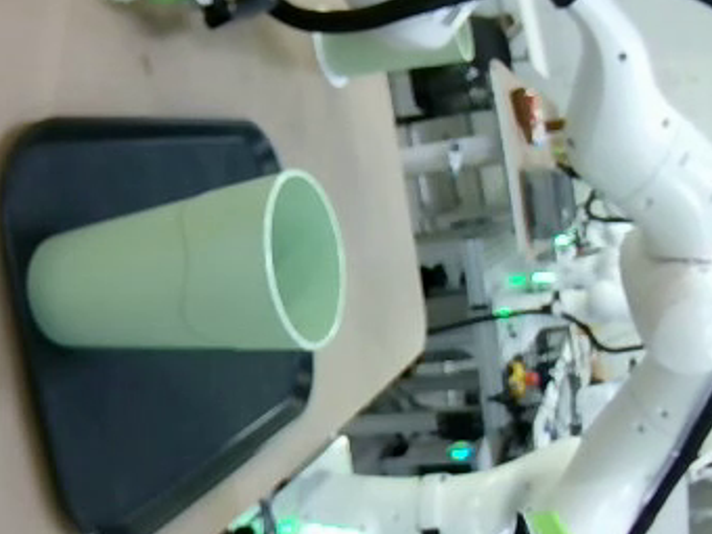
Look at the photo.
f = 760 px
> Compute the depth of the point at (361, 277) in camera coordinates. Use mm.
864
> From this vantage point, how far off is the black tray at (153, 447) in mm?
483
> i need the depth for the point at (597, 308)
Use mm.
2295
